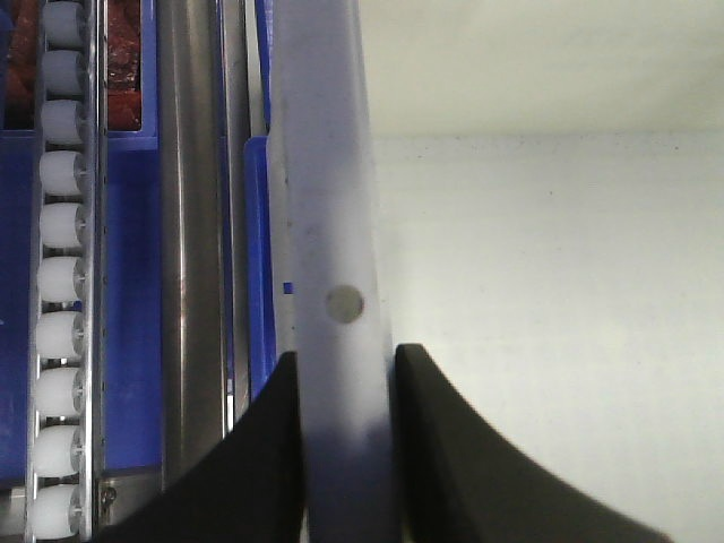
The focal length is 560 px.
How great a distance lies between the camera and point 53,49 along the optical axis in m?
0.402

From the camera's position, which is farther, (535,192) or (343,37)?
(535,192)

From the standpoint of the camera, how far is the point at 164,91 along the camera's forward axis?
0.377m

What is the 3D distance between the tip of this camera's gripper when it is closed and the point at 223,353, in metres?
0.251

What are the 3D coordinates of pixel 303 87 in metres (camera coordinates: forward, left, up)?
(0.099, 0.008, 0.029)

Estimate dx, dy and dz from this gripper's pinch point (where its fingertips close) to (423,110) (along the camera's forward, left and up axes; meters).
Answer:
(0.147, -0.035, 0.097)

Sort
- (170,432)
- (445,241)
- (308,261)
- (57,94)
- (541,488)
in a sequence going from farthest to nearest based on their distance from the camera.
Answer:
1. (57,94)
2. (170,432)
3. (445,241)
4. (308,261)
5. (541,488)

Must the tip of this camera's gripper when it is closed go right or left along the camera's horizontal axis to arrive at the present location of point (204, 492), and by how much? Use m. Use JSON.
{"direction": "left", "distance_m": 0.018}

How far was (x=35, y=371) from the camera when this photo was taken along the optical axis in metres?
0.355

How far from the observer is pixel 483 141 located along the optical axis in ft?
1.038

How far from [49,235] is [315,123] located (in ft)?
1.089

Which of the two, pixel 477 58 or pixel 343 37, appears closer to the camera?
pixel 343 37

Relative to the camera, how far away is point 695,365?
1.094 ft

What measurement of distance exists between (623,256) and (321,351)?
273mm

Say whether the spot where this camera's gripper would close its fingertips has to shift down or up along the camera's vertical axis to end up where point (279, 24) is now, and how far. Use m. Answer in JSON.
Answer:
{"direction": "up", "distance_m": 0.071}

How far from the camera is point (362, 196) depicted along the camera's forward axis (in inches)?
3.75

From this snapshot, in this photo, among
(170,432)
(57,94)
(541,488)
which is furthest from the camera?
(57,94)

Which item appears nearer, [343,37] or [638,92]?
[343,37]

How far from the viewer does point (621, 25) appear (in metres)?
0.241

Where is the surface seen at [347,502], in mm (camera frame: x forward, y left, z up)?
(83, 0, -37)

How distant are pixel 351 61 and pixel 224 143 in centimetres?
30.4

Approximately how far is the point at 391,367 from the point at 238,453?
0.035 metres

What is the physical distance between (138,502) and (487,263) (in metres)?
0.282

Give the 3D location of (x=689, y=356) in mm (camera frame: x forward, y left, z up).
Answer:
(331, -200, -63)

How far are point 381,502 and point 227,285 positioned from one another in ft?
0.999

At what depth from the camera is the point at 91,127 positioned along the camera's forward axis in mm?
397

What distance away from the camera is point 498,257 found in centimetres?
29.4
